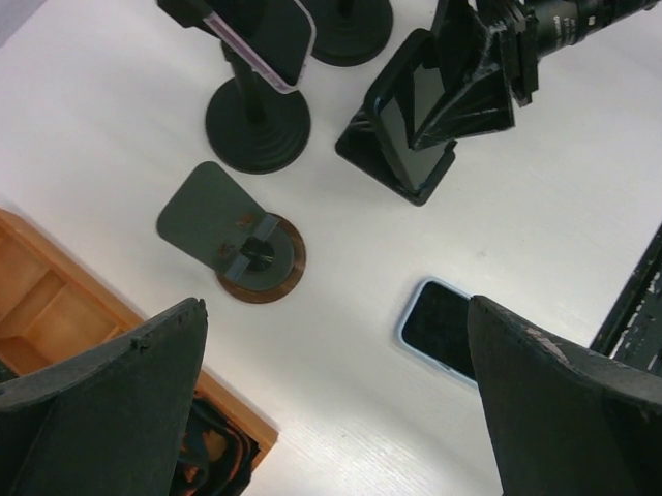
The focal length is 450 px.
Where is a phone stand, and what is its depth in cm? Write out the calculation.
Position in the image: (241, 240)
Edge pixels: (212, 268), (261, 207)
Apparent span = sqrt((261 - 212)^2 + (268 - 207)^2) = 78 px
Actual span ≈ 6.5 cm
Depth = focal length * actual span / apparent span = 450 * 6.5 / 78 = 37.5 cm
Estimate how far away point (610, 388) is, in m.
0.07
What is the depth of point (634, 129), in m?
0.50
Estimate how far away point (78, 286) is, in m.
0.40
